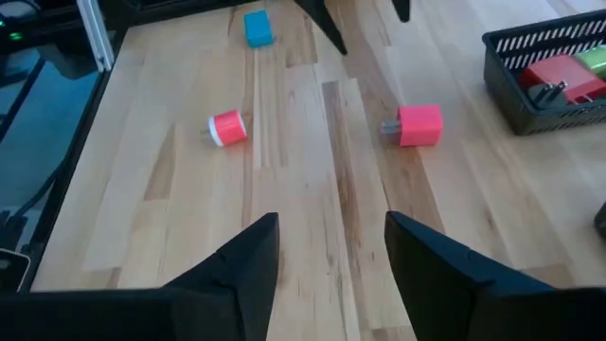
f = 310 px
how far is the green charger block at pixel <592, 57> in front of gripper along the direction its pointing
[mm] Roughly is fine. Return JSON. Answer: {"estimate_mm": 236}
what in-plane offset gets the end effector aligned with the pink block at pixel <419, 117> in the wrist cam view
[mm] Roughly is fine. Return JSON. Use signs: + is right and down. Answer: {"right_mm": 96, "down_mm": -1}
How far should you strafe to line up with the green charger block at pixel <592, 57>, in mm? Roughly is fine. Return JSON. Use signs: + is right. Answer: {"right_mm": 276}
